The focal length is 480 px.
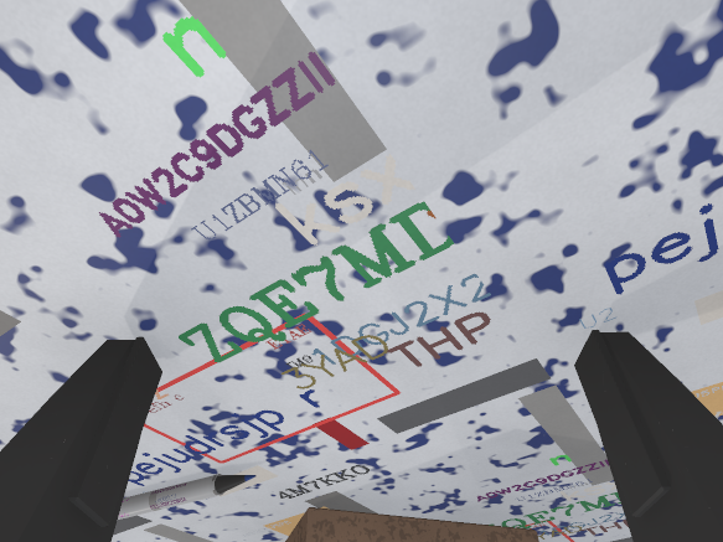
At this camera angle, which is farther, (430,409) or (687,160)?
(430,409)

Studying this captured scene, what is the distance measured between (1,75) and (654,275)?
13.4cm

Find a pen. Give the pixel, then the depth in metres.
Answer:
(180, 494), 0.173 metres

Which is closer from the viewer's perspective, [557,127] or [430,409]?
[557,127]

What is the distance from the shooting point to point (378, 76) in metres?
0.08

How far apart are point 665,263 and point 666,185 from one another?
0.02 meters

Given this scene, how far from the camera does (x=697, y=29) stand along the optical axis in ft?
0.24

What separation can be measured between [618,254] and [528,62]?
5.1cm

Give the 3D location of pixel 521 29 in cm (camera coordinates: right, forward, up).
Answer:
(2.5, 7.3, 3.7)

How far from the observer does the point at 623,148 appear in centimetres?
8.7

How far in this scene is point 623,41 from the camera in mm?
75

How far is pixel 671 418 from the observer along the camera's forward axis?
92 millimetres

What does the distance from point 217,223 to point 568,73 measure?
7.0 centimetres

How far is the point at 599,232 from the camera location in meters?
0.10

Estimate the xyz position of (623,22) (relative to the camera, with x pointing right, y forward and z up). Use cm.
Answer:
(4.0, 7.3, 3.8)

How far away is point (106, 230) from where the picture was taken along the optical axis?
0.10m

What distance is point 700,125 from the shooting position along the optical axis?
8.5cm
